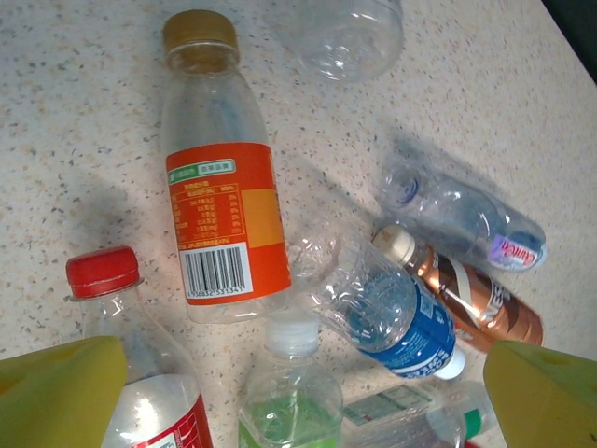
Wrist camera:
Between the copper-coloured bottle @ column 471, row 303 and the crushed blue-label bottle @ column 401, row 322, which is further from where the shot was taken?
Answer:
copper-coloured bottle
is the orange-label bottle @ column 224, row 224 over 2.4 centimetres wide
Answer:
yes
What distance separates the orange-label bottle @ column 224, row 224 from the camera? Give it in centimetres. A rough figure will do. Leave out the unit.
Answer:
17
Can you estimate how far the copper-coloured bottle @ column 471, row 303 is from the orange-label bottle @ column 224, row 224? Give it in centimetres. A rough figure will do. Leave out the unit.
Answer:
20
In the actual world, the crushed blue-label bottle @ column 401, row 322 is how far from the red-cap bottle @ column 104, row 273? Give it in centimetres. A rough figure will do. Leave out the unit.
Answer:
17
